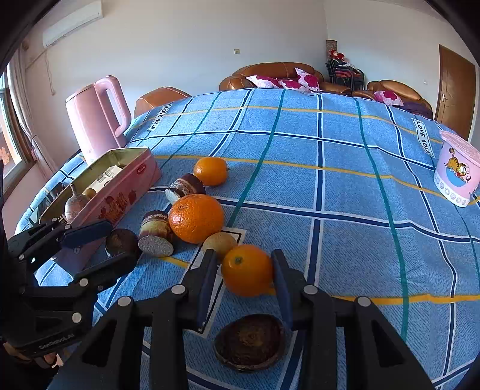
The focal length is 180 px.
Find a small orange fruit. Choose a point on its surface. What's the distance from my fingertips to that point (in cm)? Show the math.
Where the fingertips would meet: at (243, 257), depth ≈ 12.9 cm
Small orange fruit: at (195, 215), depth ≈ 13.7 cm
Forward = object depth − fingertip depth = 13.7 − 12.9 = 0.8 cm
Right of the fingertips ≈ -3.6 cm
Down from the fingertips ≈ -3.0 cm
Distance = √(forward² + right² + down²) = √(0.8² + (-3.6)² + (-3.0)²) = 4.8 cm
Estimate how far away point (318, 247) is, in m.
0.136
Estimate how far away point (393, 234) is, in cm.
12.4
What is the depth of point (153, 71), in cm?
159.0
